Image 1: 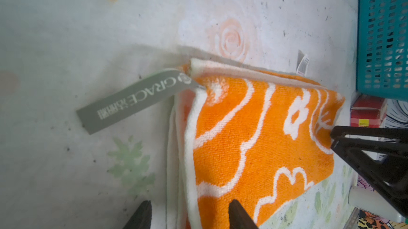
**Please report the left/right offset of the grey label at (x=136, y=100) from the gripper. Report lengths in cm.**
Left: 2.5 cm.

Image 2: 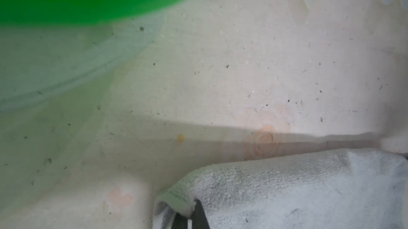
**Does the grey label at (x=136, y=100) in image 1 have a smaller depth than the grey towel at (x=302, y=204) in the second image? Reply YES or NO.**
YES.

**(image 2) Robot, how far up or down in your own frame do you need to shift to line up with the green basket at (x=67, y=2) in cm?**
Up: 10.3 cm.

